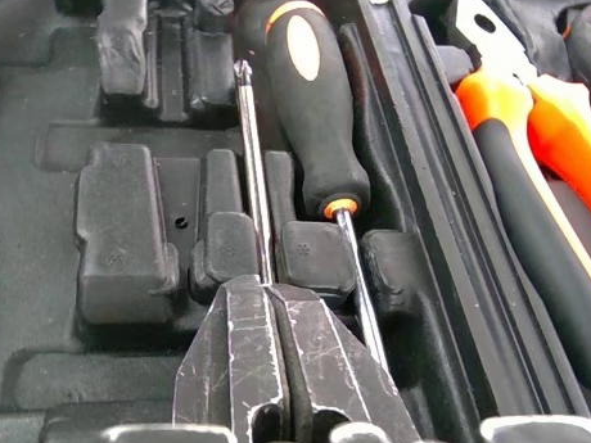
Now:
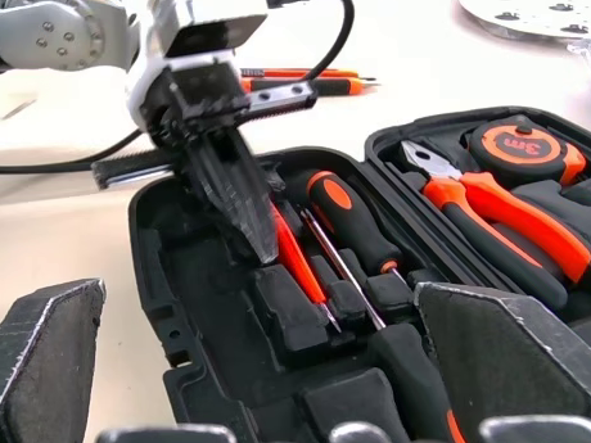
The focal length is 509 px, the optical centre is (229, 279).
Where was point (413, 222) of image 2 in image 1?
[413, 138]
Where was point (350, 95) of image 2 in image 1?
out of view
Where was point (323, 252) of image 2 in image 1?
[239, 147]
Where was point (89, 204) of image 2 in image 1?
out of view
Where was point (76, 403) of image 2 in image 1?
on the gripper
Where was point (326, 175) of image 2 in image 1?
[303, 8]
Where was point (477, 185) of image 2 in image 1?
[555, 103]
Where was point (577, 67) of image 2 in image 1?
out of view
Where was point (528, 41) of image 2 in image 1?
out of view
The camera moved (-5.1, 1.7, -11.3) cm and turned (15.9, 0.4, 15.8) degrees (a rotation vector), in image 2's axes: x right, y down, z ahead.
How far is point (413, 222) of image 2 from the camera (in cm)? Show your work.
Same point in image 1: (413, 138)
Lens distortion: small
With the camera's turn undone = (413, 138) rotated by (-15.9, -0.4, -15.8) degrees = (376, 240)
Shift in x = 376 - 413 = -37 px
Pixels from centre = 376 - 229 = 147 px
Depth = (focal length · move right - pixels from centre · move ahead) / shift = (509 · (-5.1) - 147 · (-11.3)) / (-37) = (-2595.9 - (-1661.1)) / (-37) = -934.8 / (-37) = 25.3 cm
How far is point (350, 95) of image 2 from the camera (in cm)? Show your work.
Same point in image 1: out of view, so can't triangulate
Depth ≈ 43.5 cm
